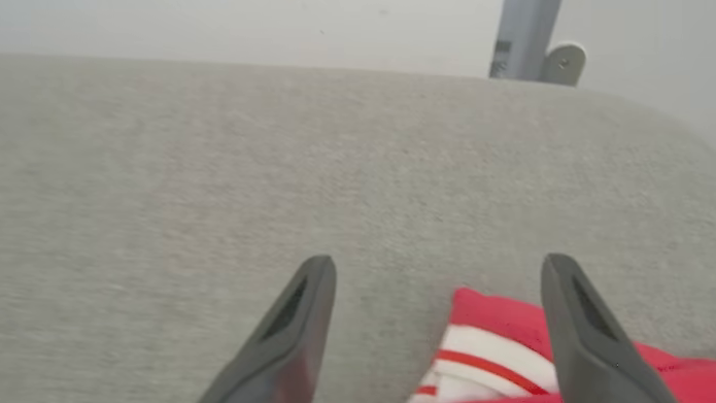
Does the spot at <346, 337> fall at a range of less than 40 centimeters from the camera?
A. No
B. Yes
=> B
Does the spot at <73, 376> fall at a range of less than 37 centimeters from the camera?
A. No
B. Yes
=> B
Does the spot at <120, 164> fall at a range of less than 14 centimeters from the camera?
A. No
B. Yes
=> A
Does the spot at <510, 365> fall at a range of less than 40 centimeters from the camera?
A. Yes
B. No
=> A
Does the spot at <77, 137> fall at a range of less than 14 centimeters from the camera?
A. No
B. Yes
=> A
Does the spot at <148, 331> fall at a range of less than 9.4 centimeters from the camera?
A. Yes
B. No
=> B
Depth of the spot at <373, 144> from the viewer?
A. 28.7 centimeters
B. 13.2 centimeters
C. 62.4 centimeters
=> A
Quick check: how far is the spot at <346, 337> from the spot at <373, 144>?
A. 11.6 centimeters
B. 16.5 centimeters
C. 33.2 centimeters
D. 23.4 centimeters
=> A
